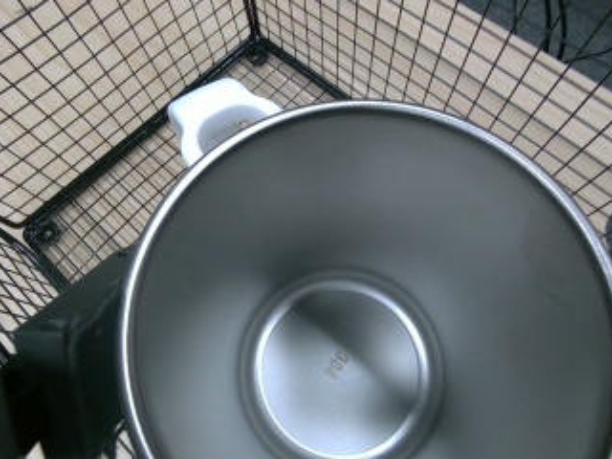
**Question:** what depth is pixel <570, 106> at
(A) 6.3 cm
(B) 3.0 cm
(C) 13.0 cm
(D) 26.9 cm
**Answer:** (D)

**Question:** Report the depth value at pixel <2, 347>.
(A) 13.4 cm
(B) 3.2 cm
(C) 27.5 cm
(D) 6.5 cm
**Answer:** (A)

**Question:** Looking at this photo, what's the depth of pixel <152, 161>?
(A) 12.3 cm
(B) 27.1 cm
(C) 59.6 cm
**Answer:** (B)

